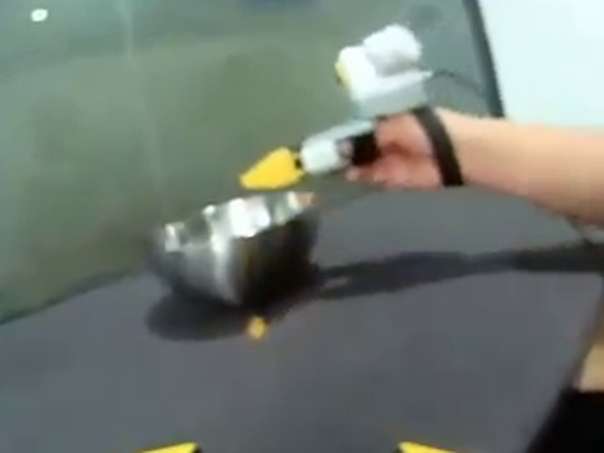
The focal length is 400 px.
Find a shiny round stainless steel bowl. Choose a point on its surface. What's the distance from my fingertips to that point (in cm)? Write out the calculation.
Where the fingertips would meet: at (292, 413), depth ≈ 12.4 cm
Shiny round stainless steel bowl: at (241, 251), depth ≈ 35.0 cm
Ahead = object depth - fingertip depth = 35.0 - 12.4 = 22.6 cm
Right of the fingertips ≈ -4.9 cm
Down from the fingertips ≈ -5.7 cm
Distance = sqrt(ahead^2 + right^2 + down^2) = sqrt(22.6^2 + (-4.9)^2 + (-5.7)^2) = 23.8 cm
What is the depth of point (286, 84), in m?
0.871
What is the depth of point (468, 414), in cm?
20.1
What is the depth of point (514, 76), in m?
1.331
